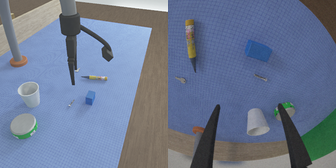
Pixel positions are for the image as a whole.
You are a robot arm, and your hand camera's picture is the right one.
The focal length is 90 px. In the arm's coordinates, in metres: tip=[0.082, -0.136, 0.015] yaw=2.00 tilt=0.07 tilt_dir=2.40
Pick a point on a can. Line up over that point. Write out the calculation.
Can: at (288, 109)
Where the gripper would land: (244, 72)
Gap right in the picture: about 0.153 m
Gap up in the picture: about -0.126 m
Picture right, in the arm's axes = (cos(yaw), sin(yaw)) = (cos(2.00), sin(2.00)) = (-0.416, 0.909)
Picture up, in the arm's axes = (-sin(yaw), cos(yaw)) = (-0.909, -0.416)
Move = gap right * picture right + gap up * picture up = 0.153 * (-0.416, 0.909) + (-0.126) * (-0.909, -0.416) = (0.051, 0.191) m
Target = tip + move = (0.082, -0.136) + (0.051, 0.191) = (0.133, 0.055) m
Length of the move = sqrt(0.051^2 + 0.191^2) = 0.198 m
Lined up before moving (within 0.02 m)? 0.198 >= 0.02, so no
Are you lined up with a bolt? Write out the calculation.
Bolt: at (260, 77)
Where the gripper would land: (244, 72)
Gap right in the picture: about 0.042 m
Gap up in the picture: about -0.012 m
Picture right, in the arm's axes = (cos(yaw), sin(yaw)) = (cos(2.00), sin(2.00)) = (-0.416, 0.909)
Picture up, in the arm's axes = (-sin(yaw), cos(yaw)) = (-0.909, -0.416)
Move = gap right * picture right + gap up * picture up = 0.042 * (-0.416, 0.909) + (-0.012) * (-0.909, -0.416) = (-0.007, 0.043) m
Target = tip + move = (0.082, -0.136) + (-0.007, 0.043) = (0.075, -0.093) m
Length of the move = sqrt((-0.007)^2 + 0.043^2) = 0.044 m
Lined up (within 0.02 m)? 0.044 >= 0.02, so no
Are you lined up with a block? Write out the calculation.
Block: at (257, 50)
Where the gripper would land: (244, 72)
Gap right in the picture: about 0.021 m
Gap up in the picture: about 0.064 m
Picture right, in the arm's axes = (cos(yaw), sin(yaw)) = (cos(2.00), sin(2.00)) = (-0.416, 0.909)
Picture up, in the arm's axes = (-sin(yaw), cos(yaw)) = (-0.909, -0.416)
Move = gap right * picture right + gap up * picture up = 0.021 * (-0.416, 0.909) + 0.064 * (-0.909, -0.416) = (-0.067, -0.008) m
Target = tip + move = (0.082, -0.136) + (-0.067, -0.008) = (0.015, -0.144) m
Length of the move = sqrt((-0.067)^2 + (-0.008)^2) = 0.067 m
Lined up (within 0.02 m)? 0.067 >= 0.02, so no
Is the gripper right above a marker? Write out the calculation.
Marker: at (190, 41)
Where the gripper would land: (244, 72)
Gap right in the picture: about -0.109 m
Gap up in the picture: about 0.091 m
Picture right, in the arm's axes = (cos(yaw), sin(yaw)) = (cos(2.00), sin(2.00)) = (-0.416, 0.909)
Picture up, in the arm's axes = (-sin(yaw), cos(yaw)) = (-0.909, -0.416)
Move = gap right * picture right + gap up * picture up = -0.109 * (-0.416, 0.909) + 0.091 * (-0.909, -0.416) = (-0.037, -0.137) m
Target = tip + move = (0.082, -0.136) + (-0.037, -0.137) = (0.045, -0.273) m
Length of the move = sqrt((-0.037)^2 + (-0.137)^2) = 0.142 m
Lined up (within 0.02 m)? 0.142 >= 0.02, so no
